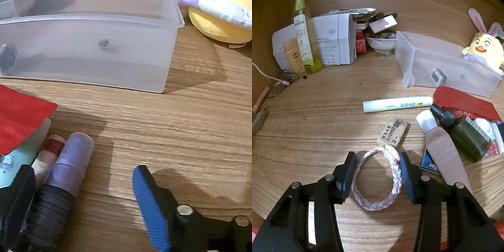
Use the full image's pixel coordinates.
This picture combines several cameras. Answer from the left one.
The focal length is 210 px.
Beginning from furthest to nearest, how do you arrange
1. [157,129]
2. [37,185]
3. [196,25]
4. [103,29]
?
1. [196,25]
2. [157,129]
3. [103,29]
4. [37,185]

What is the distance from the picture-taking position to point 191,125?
173mm

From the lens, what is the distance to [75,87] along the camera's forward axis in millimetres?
197

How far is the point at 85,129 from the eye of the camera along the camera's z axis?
16.6cm

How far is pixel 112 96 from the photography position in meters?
0.19

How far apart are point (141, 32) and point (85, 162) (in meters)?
0.10

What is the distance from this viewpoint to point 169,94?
0.644 feet

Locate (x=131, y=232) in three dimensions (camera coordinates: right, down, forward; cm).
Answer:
(0.6, 6.6, 11.6)

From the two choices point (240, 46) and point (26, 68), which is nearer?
point (26, 68)

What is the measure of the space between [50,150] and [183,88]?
0.14 meters

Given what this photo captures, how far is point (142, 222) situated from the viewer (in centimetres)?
12.1

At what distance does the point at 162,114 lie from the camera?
0.588 feet

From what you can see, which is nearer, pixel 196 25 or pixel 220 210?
pixel 220 210

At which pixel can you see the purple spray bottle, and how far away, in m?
[59,188], 0.110 m

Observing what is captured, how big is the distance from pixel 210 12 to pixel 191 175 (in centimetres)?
18.0

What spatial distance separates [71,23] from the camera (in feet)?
0.47

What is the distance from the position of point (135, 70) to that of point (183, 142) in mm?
74

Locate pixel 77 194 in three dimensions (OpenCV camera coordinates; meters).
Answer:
(-0.031, 0.046, 0.130)
